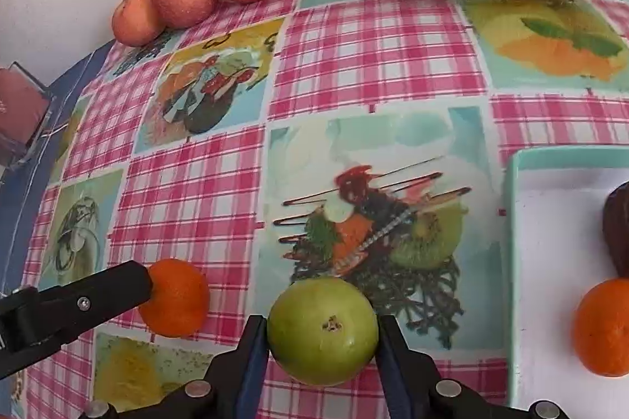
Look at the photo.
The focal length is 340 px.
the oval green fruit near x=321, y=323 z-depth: 96 millimeters
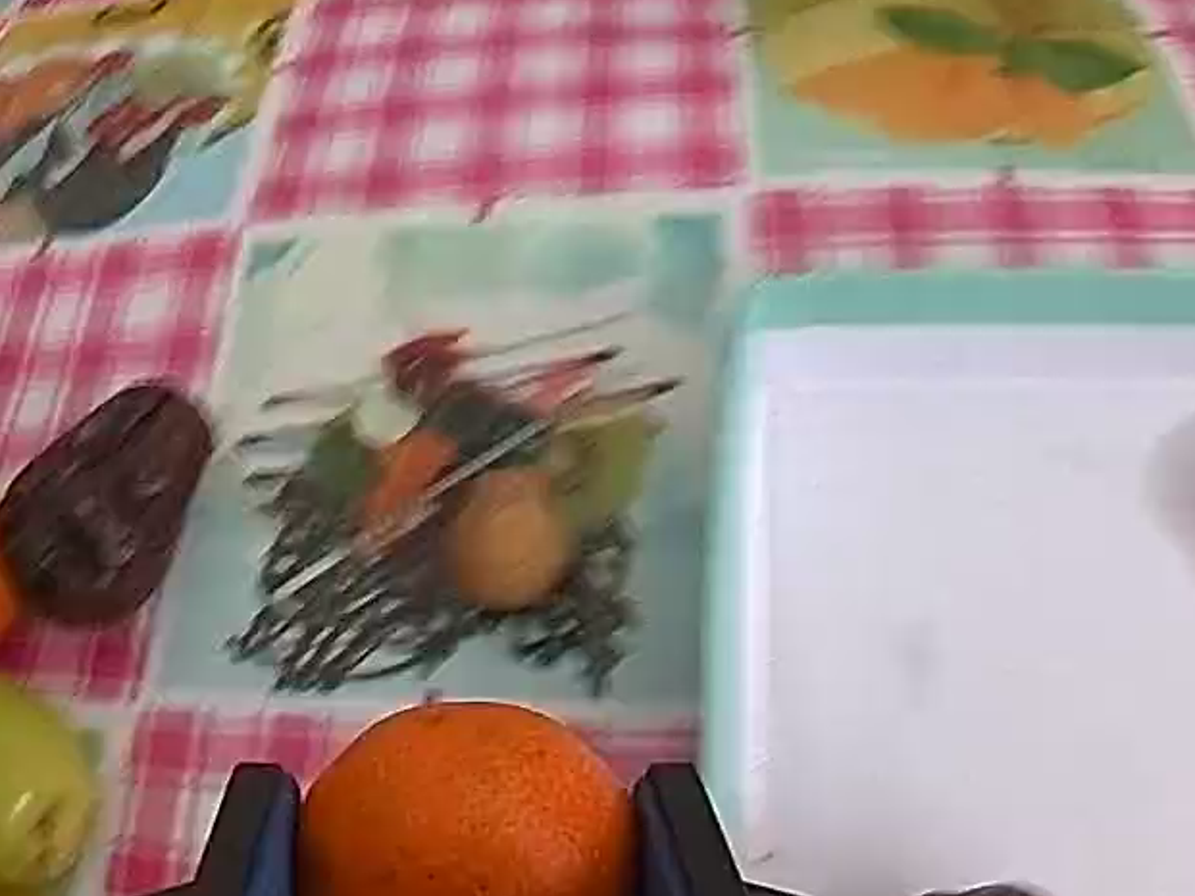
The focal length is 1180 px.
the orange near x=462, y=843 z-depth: 106 millimeters
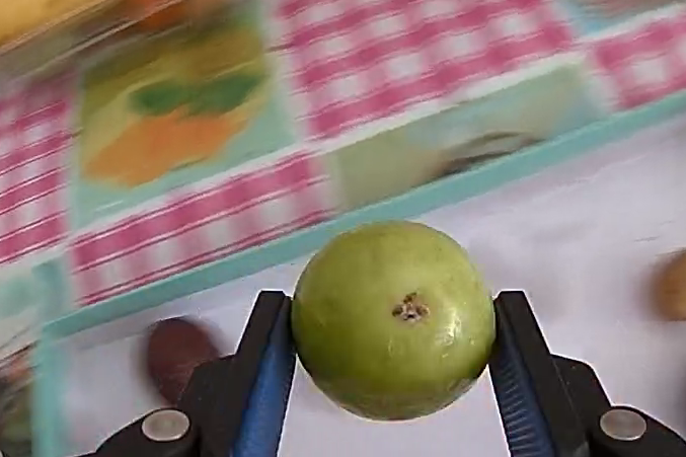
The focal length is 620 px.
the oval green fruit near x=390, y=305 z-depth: 96 millimeters
